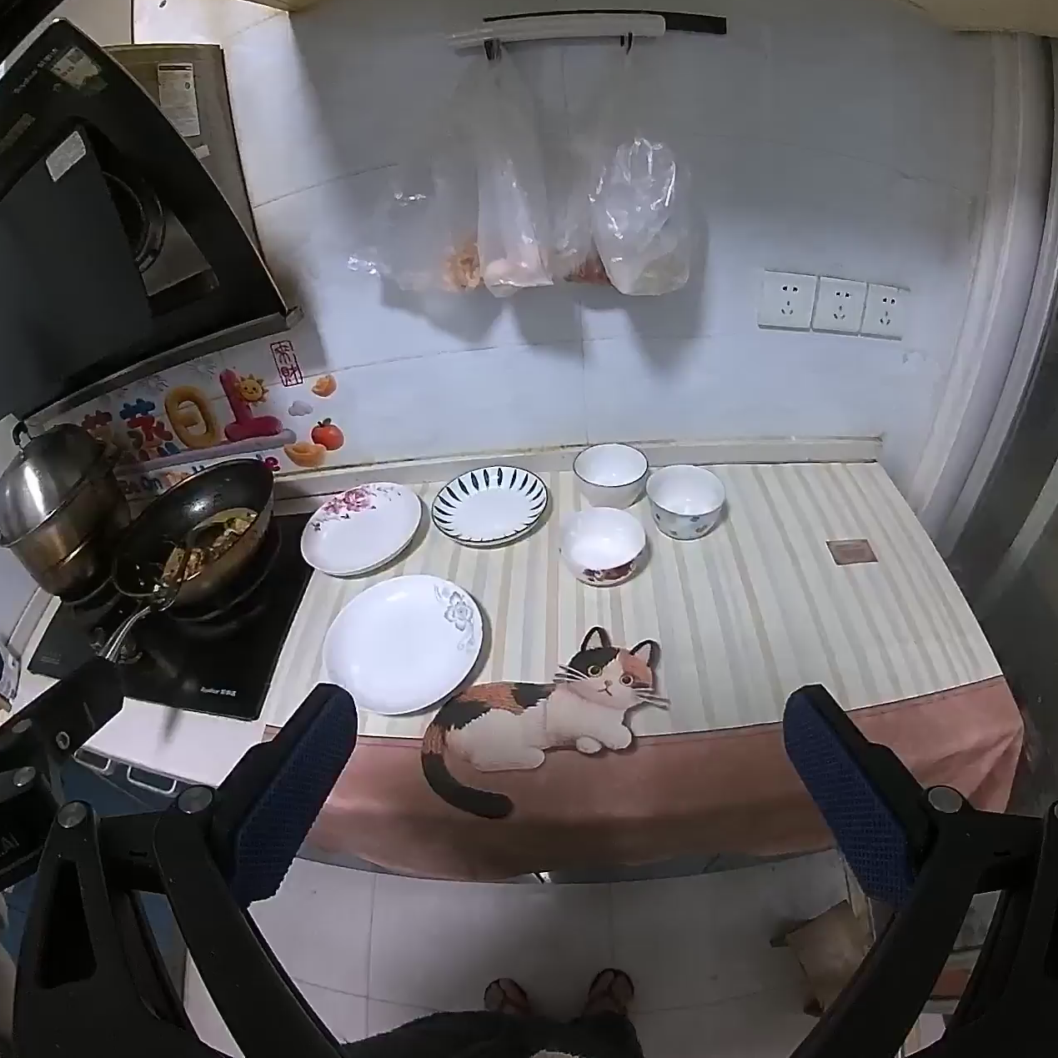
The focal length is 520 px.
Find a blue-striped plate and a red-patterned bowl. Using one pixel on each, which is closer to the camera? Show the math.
Blue-striped plate: pixel (488, 505), depth ≈ 82.4 cm
Red-patterned bowl: pixel (602, 546), depth ≈ 71.3 cm
Compare the depths: 71.3 < 82.4
Closer: red-patterned bowl
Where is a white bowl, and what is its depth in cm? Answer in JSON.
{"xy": [611, 473], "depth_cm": 80.0}
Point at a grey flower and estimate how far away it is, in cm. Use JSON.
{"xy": [403, 644], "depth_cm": 63.7}
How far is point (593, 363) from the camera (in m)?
0.746
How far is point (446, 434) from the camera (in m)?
0.833
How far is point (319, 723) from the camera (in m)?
0.098
